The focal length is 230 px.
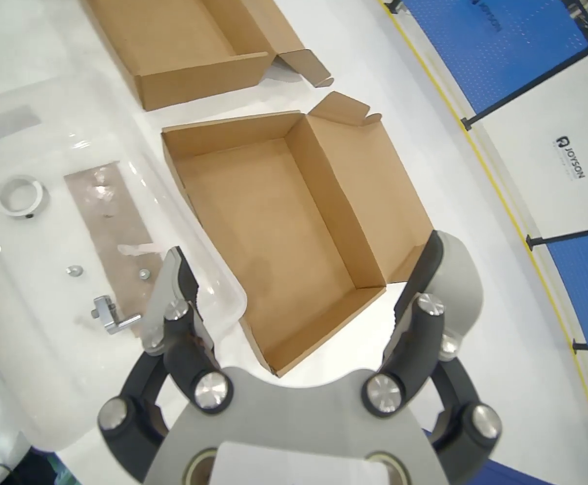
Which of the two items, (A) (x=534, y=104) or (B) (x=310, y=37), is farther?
(A) (x=534, y=104)

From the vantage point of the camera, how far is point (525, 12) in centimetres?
155.1

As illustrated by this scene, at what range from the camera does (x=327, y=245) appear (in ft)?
1.343

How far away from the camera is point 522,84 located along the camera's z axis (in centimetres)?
185.5

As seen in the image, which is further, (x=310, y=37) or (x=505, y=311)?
(x=505, y=311)

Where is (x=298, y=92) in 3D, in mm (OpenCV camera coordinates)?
(13, -308, 460)

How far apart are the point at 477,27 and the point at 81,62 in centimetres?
302.5

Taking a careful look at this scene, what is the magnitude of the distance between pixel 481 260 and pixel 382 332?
2.136 m

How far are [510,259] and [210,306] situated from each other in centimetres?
295.5

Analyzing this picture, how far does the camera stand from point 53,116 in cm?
26.5

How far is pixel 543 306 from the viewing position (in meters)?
2.376

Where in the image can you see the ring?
[21,197]

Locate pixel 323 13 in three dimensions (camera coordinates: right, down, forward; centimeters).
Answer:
(25.0, -184.2, 171.8)

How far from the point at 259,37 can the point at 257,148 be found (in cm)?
19.4

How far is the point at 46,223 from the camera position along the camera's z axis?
24.5cm

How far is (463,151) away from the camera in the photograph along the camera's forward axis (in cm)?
222.5

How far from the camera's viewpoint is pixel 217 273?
10.74 inches
